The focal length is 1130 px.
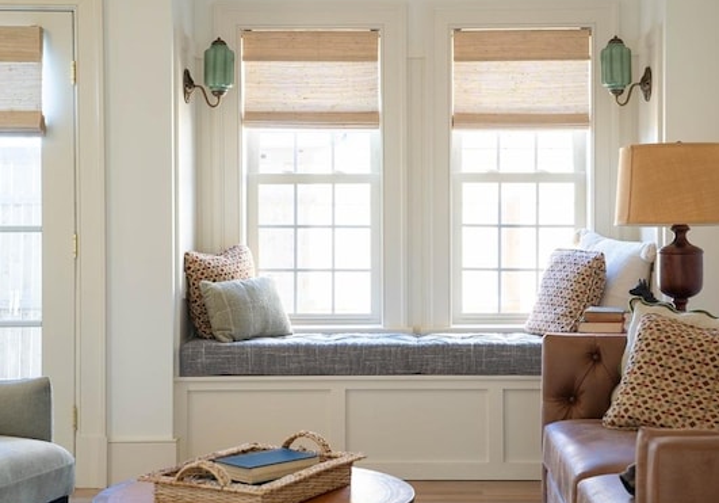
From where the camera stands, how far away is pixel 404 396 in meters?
4.89

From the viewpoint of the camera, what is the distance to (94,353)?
191 inches

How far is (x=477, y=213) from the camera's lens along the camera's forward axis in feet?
18.0

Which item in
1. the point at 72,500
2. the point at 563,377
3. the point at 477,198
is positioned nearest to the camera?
the point at 563,377

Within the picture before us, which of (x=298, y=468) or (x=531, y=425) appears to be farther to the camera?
(x=531, y=425)

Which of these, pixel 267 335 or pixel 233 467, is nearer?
pixel 233 467

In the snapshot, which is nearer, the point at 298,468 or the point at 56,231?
the point at 298,468

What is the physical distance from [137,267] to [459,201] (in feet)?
5.24

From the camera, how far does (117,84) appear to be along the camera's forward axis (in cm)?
484

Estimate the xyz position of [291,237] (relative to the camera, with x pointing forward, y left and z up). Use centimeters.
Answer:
(554, 33, 7)

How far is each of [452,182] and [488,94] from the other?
455mm

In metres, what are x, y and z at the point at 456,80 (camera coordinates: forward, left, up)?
(5.37, -0.46, 0.81)

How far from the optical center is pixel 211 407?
16.1 feet

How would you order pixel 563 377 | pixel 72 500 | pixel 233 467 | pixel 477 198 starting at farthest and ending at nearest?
pixel 477 198
pixel 72 500
pixel 563 377
pixel 233 467

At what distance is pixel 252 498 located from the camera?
272 cm

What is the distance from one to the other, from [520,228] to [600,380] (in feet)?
5.87

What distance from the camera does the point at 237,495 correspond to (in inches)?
108

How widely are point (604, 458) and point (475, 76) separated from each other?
2646 millimetres

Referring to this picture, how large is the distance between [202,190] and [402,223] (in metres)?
0.97

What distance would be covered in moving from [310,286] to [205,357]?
82cm

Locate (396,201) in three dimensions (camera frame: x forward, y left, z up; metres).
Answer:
(5.37, -0.17, 0.24)

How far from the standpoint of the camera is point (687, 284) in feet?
13.2

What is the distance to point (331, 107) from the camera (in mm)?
5380
